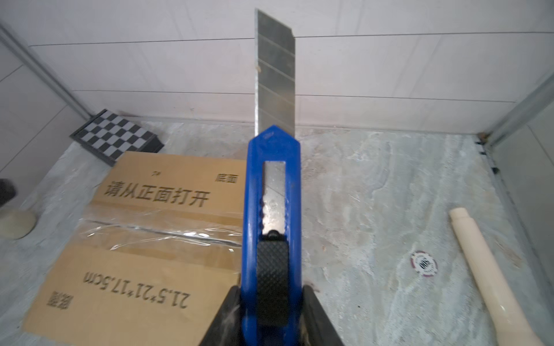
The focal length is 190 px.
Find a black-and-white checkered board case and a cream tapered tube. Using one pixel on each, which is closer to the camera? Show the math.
Black-and-white checkered board case: at (108, 136), depth ~ 55.0 cm
Cream tapered tube: at (470, 237), depth ~ 33.4 cm
Compare the depths: 33.4 < 55.0
Closer: cream tapered tube
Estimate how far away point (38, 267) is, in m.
0.42
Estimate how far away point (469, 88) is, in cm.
41.1
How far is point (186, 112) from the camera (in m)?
0.62
